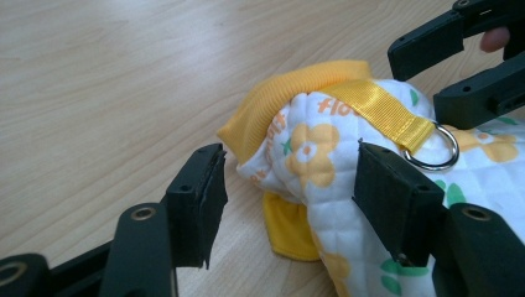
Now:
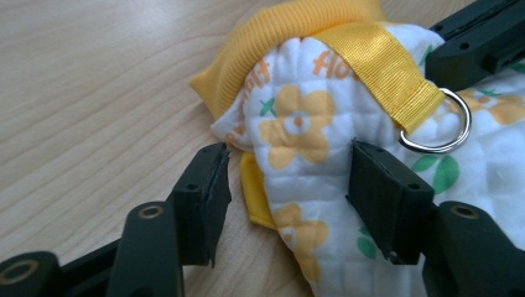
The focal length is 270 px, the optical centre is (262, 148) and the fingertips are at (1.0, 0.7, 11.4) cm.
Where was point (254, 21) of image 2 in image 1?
[269, 85]
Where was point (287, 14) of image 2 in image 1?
[296, 78]
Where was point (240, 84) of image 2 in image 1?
[263, 135]
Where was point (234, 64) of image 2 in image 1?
[257, 119]
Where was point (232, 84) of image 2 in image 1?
[256, 135]
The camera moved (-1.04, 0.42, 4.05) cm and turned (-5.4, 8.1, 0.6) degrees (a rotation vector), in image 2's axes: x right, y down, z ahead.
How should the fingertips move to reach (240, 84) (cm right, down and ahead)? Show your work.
Match in image 1: (263, 135)
Lens distortion: small
Corrected for the turn = (263, 135) rotated by (5.4, -8.1, -0.6) degrees = (224, 109)
Shift in y = 109 - 84 = 25 px
Pixels from centre = 109 - 148 = -39 px
Depth = (focal length * move down - pixels from centre * move ahead) / shift = (270 * 0.42 - (-39) * 4.05) / 25 = (113.4 - (-157.95)) / 25 = 271.35 / 25 = 10.9 cm
Right of the camera = (x - centre x) * depth / focal length = (240 - 262) * 10.9 / 270 = -0.9 cm
Down from the camera = (y - centre y) * depth / focal length = (84 - 148) * 10.9 / 270 = -2.6 cm
From the fingertips = (right, down, depth) - fingertips = (-0.9, -2.6, 10.9) - (1.0, 0.7, 11.4) = (-1.9, -3.3, -0.5) cm
Between the fingers? no
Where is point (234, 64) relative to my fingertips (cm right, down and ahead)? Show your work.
Match in image 1: (257, 119)
Lens distortion: small
Corrected for the turn = (257, 119) rotated by (5.4, -8.1, -0.6) degrees = (218, 93)
Shift in y = 93 - 64 = 29 px
Pixels from centre = 93 - 148 = -55 px
Depth = (focal length * move down - pixels from centre * move ahead) / shift = (270 * 0.42 - (-55) * 4.05) / 29 = (113.4 - (-222.75)) / 29 = 336.15 / 29 = 11.6 cm
Right of the camera = (x - centre x) * depth / focal length = (234 - 262) * 11.6 / 270 = -1.2 cm
Down from the camera = (y - centre y) * depth / focal length = (64 - 148) * 11.6 / 270 = -3.6 cm
From the fingertips = (right, down, depth) - fingertips = (-1.2, -3.6, 11.6) - (1.0, 0.7, 11.4) = (-2.2, -4.3, 0.2) cm
Between the fingers? no
